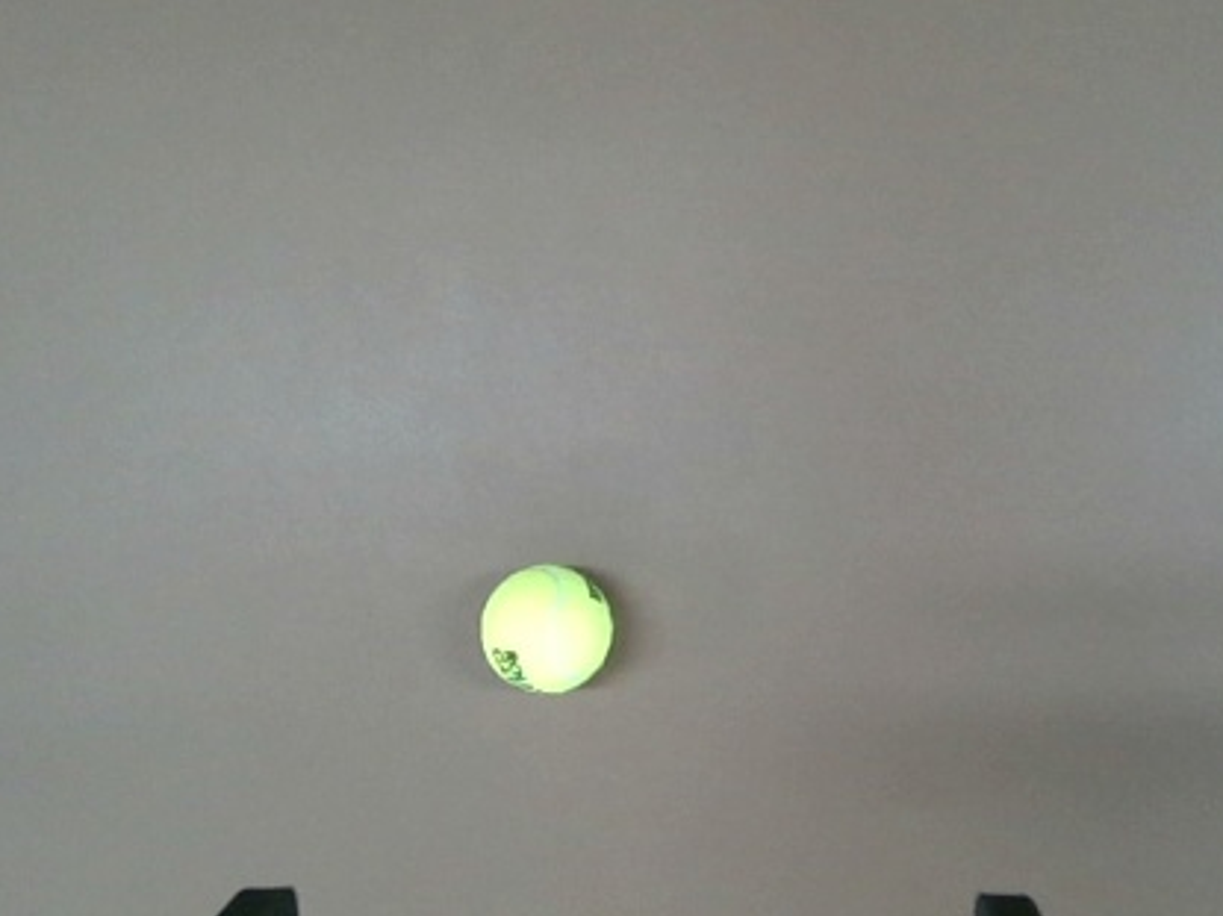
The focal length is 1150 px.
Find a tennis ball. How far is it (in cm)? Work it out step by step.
Location: (543, 617)
Opposite edges: (481, 628), (611, 628)
Size in pixels = 611 - 481 = 130 px
Actual size ≈ 6.7 cm
Distance = focal length · actual size / size in pixels = 1150 · 6.7 / 130 = 59.3 cm
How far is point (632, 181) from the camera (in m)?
0.627
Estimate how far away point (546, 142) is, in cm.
62.8
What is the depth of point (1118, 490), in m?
0.623
